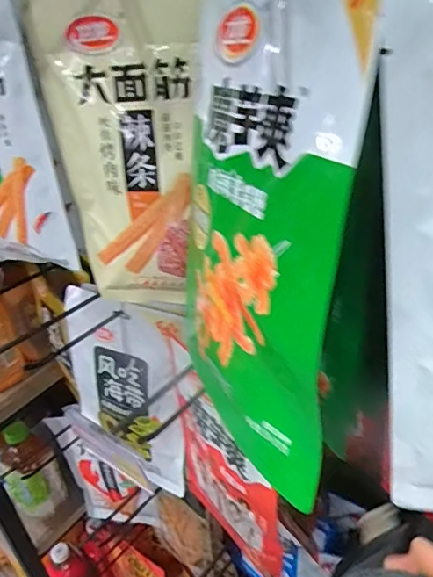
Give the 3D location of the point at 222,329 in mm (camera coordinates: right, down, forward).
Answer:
(3, 23, 276)

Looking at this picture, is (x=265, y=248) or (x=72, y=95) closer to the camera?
(x=265, y=248)

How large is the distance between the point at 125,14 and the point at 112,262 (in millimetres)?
190

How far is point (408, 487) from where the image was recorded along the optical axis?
0.257 m

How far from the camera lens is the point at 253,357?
258 mm

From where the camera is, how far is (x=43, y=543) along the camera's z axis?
3.060 feet

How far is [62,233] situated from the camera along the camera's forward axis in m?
0.415

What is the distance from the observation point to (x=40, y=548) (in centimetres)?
93.1

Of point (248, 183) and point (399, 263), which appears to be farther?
point (248, 183)

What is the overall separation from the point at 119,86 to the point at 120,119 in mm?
22

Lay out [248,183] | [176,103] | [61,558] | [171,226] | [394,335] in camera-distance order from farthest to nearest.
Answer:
1. [61,558]
2. [171,226]
3. [176,103]
4. [248,183]
5. [394,335]

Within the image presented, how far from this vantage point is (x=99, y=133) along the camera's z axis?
35.7 cm

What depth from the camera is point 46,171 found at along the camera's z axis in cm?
38.1

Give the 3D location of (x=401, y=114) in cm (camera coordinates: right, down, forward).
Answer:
(6.1, -5.7, 16.1)

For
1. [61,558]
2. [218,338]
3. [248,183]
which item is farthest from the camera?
[61,558]

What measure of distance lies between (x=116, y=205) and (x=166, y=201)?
1.90 inches

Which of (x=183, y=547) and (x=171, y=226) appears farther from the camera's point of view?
(x=183, y=547)

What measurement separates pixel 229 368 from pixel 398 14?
0.191 metres

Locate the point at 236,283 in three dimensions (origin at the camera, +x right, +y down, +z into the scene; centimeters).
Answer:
(1.0, -0.3, 24.9)

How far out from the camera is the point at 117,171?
0.364m

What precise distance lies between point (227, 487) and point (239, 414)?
0.250 m

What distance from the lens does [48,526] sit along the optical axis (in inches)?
36.78

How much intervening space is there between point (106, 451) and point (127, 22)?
0.974ft
